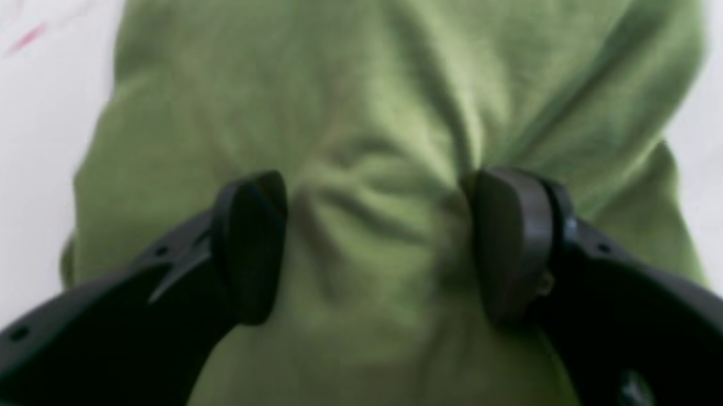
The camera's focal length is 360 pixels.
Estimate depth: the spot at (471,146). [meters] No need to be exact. Around 0.10 meters
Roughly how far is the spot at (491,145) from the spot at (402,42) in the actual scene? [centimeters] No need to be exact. Around 4 centimeters
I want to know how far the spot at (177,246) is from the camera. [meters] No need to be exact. Around 0.08 meters
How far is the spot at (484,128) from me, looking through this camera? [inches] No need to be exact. Around 4 inches
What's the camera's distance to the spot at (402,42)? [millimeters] Around 104 millimeters
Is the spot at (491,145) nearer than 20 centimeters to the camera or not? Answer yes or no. Yes
